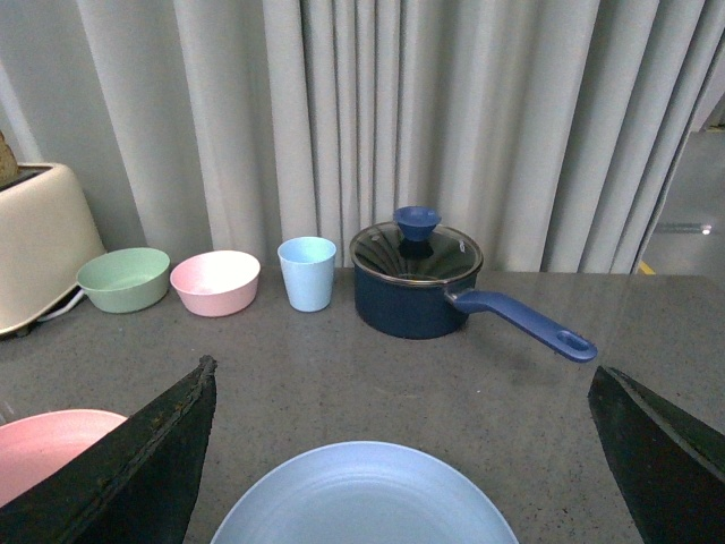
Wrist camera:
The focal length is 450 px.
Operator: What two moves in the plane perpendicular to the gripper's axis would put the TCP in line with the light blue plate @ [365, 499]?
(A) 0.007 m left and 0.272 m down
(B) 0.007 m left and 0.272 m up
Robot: A
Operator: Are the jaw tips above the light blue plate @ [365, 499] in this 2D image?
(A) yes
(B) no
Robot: A
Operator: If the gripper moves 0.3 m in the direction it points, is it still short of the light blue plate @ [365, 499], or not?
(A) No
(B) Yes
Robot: A
